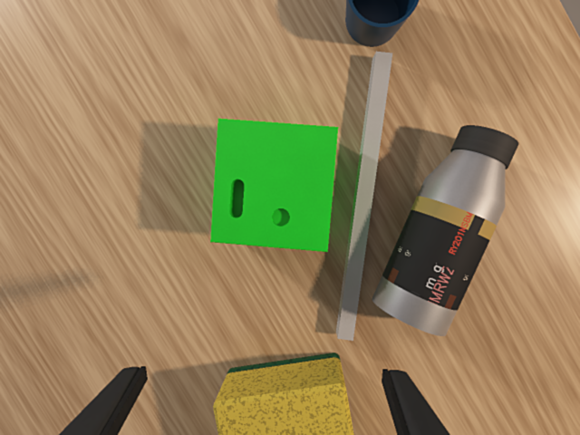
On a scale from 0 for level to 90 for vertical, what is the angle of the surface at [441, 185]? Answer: 51 degrees.
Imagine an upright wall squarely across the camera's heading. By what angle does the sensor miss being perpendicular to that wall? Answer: 5 degrees.
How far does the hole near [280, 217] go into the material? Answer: 0.4 cm.
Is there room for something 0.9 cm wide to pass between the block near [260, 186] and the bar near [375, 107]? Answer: Yes.
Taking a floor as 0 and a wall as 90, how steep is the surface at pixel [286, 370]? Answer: 89 degrees.
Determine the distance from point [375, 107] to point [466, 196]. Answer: 7.0 cm.
